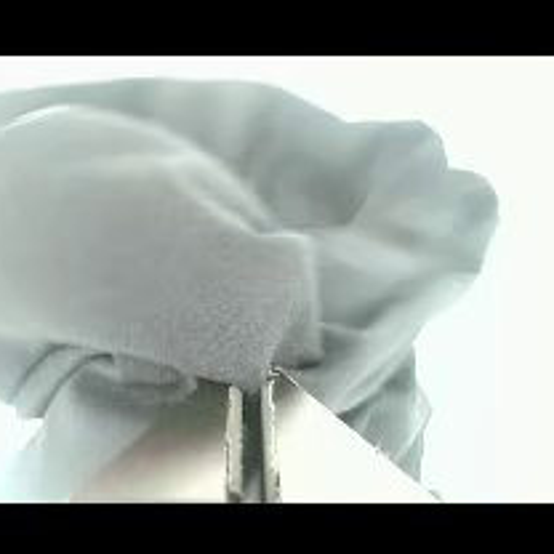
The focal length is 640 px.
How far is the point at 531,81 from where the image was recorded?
0.435 m

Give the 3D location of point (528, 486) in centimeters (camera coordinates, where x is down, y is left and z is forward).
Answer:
(14.2, -17.0, 43.5)

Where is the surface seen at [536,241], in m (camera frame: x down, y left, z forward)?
(-0.024, -0.174, 0.434)

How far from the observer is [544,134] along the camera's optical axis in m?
0.436

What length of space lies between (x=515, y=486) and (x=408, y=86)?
0.906 ft

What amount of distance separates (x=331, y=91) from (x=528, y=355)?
8.61 inches

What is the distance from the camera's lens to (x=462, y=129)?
42.6 centimetres

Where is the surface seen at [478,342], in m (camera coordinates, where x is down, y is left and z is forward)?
(0.043, -0.133, 0.427)

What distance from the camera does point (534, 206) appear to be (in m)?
0.434

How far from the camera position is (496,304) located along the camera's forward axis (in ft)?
1.408

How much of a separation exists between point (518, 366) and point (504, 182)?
0.123 metres

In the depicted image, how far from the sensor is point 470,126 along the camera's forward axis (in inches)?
16.81

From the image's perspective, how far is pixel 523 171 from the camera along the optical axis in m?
0.433

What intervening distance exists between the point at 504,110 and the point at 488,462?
23.5 centimetres

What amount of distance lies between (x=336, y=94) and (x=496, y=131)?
0.364ft

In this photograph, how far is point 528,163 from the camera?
434 mm

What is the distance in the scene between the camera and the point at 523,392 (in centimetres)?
43.3

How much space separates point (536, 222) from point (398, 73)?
13.6cm
